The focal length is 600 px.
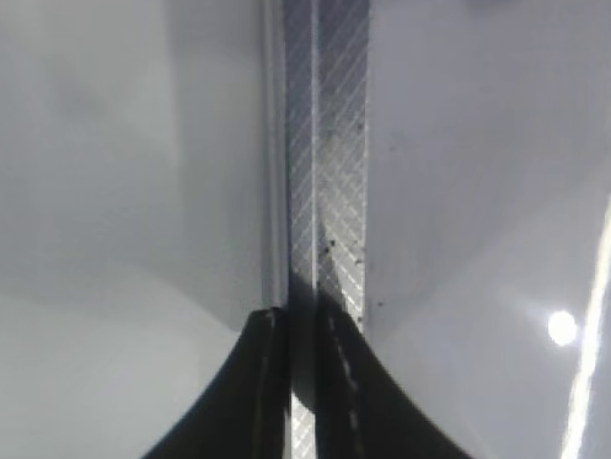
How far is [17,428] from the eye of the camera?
13.1 cm

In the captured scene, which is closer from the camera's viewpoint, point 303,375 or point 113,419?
point 303,375

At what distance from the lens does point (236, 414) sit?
82mm

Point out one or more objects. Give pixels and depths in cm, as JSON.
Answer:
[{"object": "frame strip", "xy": [326, 170], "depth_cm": 10.8}]

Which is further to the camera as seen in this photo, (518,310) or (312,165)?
(518,310)

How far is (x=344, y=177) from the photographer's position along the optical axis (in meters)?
0.110

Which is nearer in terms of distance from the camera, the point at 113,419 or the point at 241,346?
the point at 241,346

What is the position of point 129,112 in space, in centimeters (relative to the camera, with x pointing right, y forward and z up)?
(-3.3, 11.2, 2.2)

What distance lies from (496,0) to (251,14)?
47 millimetres

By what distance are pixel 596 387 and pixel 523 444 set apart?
0.024 m

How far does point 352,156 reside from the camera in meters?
0.109

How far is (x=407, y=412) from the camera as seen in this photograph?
0.276ft

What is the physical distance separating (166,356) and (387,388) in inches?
2.42

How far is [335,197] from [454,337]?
55 mm

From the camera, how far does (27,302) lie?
0.121 m

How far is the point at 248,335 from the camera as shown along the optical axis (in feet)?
0.353

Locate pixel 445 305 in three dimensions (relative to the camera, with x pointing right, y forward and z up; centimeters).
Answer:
(3.2, 14.0, -1.7)

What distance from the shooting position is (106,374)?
0.132 m
